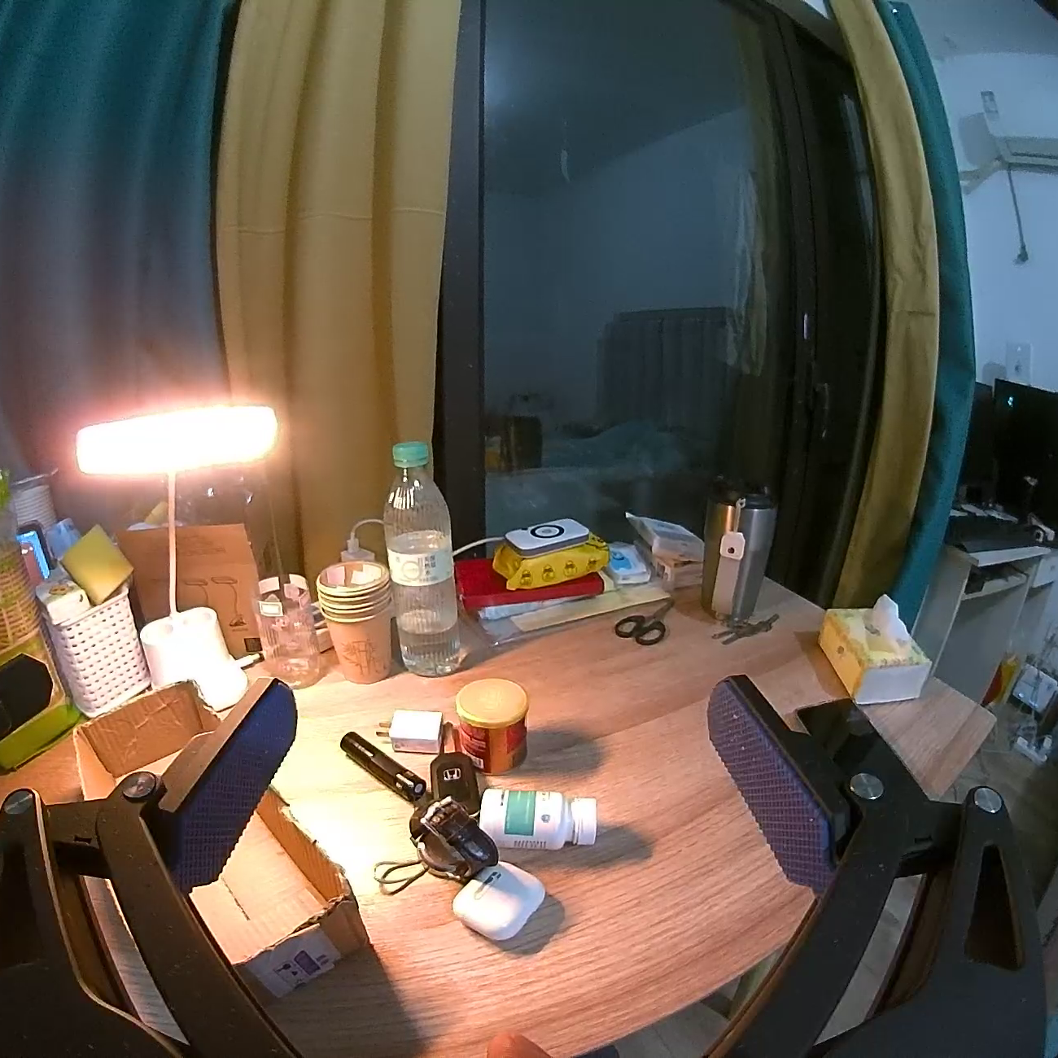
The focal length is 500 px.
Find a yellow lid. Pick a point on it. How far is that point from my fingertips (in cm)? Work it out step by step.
Where the fingertips would meet: pixel (505, 669), depth ≈ 12.9 cm
Yellow lid: pixel (489, 703), depth ≈ 37.2 cm
Forward = object depth − fingertip depth = 37.2 − 12.9 = 24.3 cm
Right of the fingertips ≈ -1.0 cm
Down from the fingertips ≈ 9.6 cm
Total distance = √(forward² + right² + down²) = √(24.3² + (-1.0)² + 9.6²) = 26.1 cm
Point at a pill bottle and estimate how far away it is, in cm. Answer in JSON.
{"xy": [516, 817], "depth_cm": 28.6}
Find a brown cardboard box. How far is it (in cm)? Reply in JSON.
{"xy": [217, 567], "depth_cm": 47.4}
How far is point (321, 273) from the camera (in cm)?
48.9
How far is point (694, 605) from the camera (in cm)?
61.7
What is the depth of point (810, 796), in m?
0.062
